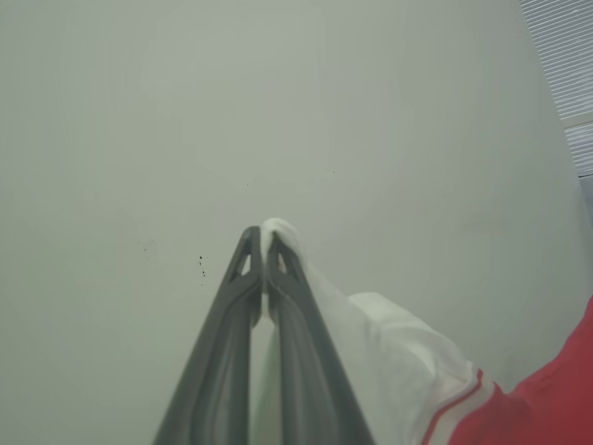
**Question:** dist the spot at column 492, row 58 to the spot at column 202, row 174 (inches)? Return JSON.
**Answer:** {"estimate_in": 32.9}

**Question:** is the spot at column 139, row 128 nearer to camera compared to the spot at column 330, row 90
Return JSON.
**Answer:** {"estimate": true}

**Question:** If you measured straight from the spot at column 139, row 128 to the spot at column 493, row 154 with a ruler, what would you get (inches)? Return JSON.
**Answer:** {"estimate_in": 33.4}

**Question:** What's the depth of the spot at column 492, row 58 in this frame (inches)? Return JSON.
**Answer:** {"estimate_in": 32.3}

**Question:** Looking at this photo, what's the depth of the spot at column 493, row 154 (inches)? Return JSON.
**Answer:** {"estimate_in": 31.7}

